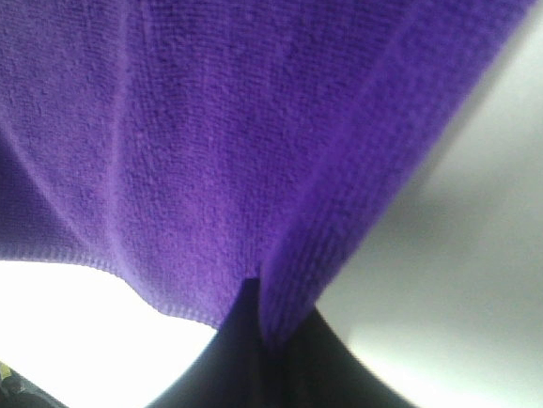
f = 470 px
(1) How much farther from the viewer is the fabric @ 268,310 than the spot at pixel 197,399?
[A] 0.012 m
[B] 0.031 m
[C] 0.020 m
[D] 0.049 m
Solution: [B]
(2) I'm wondering how far the fabric @ 268,310 is from the spot at pixel 457,299.
[A] 0.065 m
[B] 0.044 m
Solution: [B]
(3) How far from the camera would you say the spot at pixel 313,335 is?
[A] 0.044 m
[B] 0.011 m
[C] 0.022 m
[D] 0.089 m
Solution: [D]
(4) Could you estimate how far the spot at pixel 457,299 is from the camera?
[A] 0.074 m
[B] 0.108 m
Solution: [B]
(5) From this vantage point, how far off is the spot at pixel 471,215?
[A] 0.097 m
[B] 0.053 m
[C] 0.175 m
Solution: [A]
(6) Let me know the depth of the spot at pixel 333,336.
[A] 0.194 m
[B] 0.089 m
Solution: [B]
(7) camera to the spot at pixel 465,274 distance pls
[A] 0.434 m
[B] 0.104 m
[C] 0.213 m
[D] 0.887 m
Solution: [B]
(8) I need to know: is the spot at pixel 320,323 over 0.2 m from the camera?
[A] No
[B] Yes
Solution: [A]
